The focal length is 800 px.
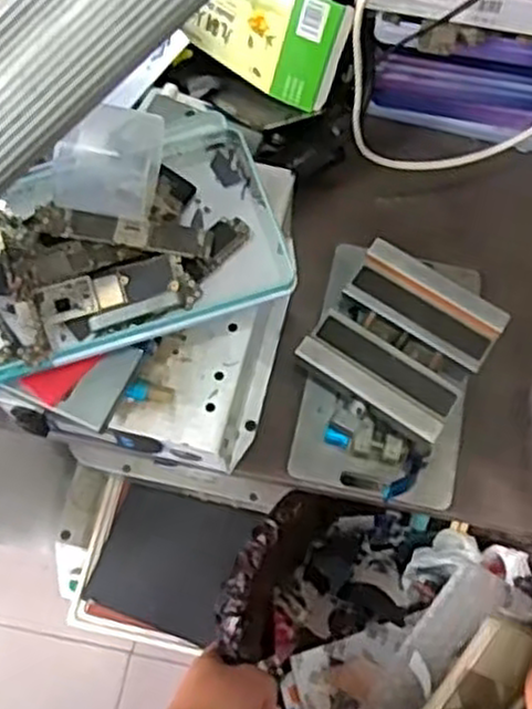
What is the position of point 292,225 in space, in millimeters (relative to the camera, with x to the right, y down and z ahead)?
(20, -96, 589)

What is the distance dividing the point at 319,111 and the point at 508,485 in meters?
0.296

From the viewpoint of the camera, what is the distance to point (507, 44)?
541 millimetres

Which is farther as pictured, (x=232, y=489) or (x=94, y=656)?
(x=94, y=656)

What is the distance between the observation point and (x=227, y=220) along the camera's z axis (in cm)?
42.9

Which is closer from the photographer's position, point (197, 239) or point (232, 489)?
point (197, 239)

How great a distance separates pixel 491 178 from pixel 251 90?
0.664 feet

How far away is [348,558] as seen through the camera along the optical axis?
65.2cm

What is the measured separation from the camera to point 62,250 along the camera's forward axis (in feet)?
1.303

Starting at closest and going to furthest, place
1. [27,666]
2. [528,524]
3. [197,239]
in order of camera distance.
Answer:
1. [197,239]
2. [528,524]
3. [27,666]

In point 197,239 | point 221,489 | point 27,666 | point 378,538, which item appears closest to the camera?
point 197,239

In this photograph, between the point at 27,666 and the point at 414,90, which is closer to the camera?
the point at 414,90

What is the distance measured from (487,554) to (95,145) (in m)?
0.407

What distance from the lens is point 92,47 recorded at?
0.219 meters

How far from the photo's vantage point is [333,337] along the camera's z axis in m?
0.512

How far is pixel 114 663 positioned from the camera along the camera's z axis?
4.256ft

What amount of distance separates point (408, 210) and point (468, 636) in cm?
31.3

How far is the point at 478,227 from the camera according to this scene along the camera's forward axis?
611 millimetres

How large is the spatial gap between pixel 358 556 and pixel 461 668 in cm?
13.2

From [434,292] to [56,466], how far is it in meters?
0.500

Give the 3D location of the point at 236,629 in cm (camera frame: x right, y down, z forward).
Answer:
(-1.9, 17.8, 52.9)

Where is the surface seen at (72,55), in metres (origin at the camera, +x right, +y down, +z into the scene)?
(-0.054, -0.083, 0.220)

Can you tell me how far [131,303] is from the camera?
1.307ft
